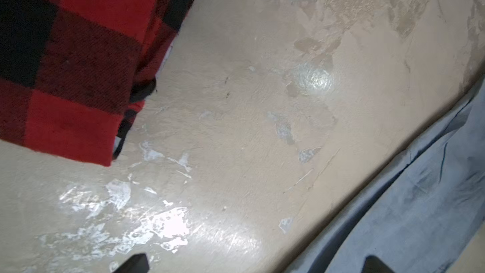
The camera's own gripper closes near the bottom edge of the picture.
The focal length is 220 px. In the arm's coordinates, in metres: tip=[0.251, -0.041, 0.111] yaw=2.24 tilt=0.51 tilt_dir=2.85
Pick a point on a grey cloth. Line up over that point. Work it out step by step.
Grey cloth: at (412, 220)
Where the gripper would land: (199, 184)
Gap right in the image ≈ 0.291 m
Gap up in the image ≈ -0.095 m
Image right, in the arm's axes = (cos(yaw), sin(yaw)) = (cos(2.24), sin(2.24)) = (-0.620, 0.784)
Image up, in the arm's axes = (-sin(yaw), cos(yaw)) = (-0.784, -0.620)
Move = gap right · image right + gap up · image up = 0.291 · (-0.620, 0.784) + (-0.095) · (-0.784, -0.620) = (-0.106, 0.287) m
Target = tip + move = (0.251, -0.041) + (-0.106, 0.287) = (0.145, 0.246) m
Length of the move = √((-0.106)² + 0.287²) = 0.306 m
Lined up to begin with (within 0.02 m)? 0.306 ≥ 0.02, so no
